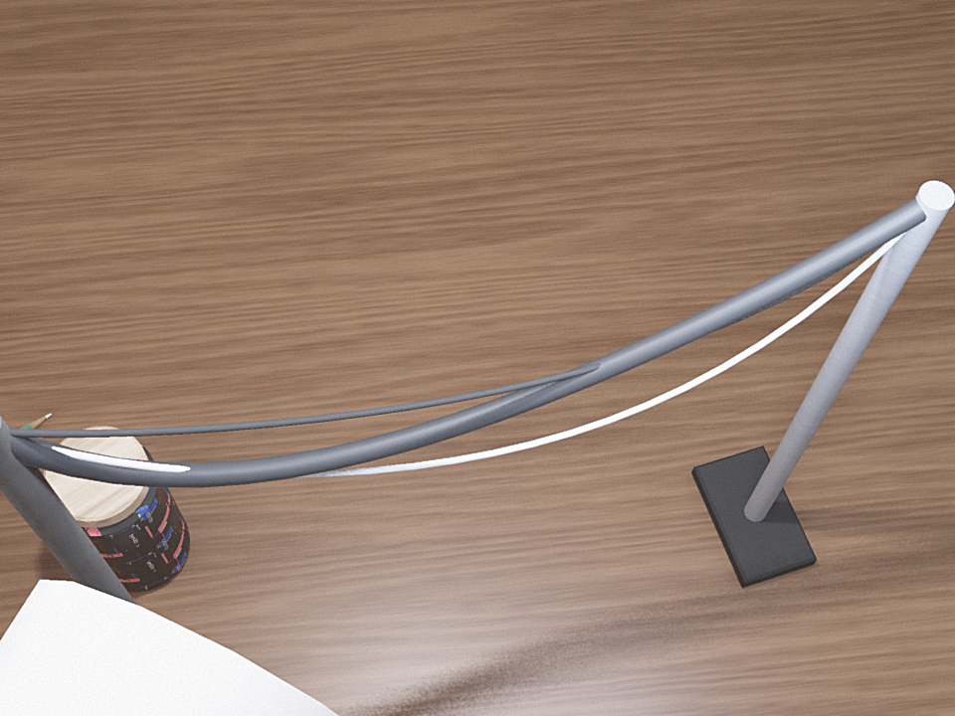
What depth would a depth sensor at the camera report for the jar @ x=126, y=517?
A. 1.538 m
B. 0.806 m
B

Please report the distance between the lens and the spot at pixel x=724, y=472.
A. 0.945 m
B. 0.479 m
A

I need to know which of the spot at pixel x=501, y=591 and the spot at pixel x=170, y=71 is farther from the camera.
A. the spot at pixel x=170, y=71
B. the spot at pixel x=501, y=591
A

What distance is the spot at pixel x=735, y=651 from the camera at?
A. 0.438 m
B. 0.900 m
B

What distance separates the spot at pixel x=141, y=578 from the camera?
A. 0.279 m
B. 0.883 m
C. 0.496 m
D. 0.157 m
B

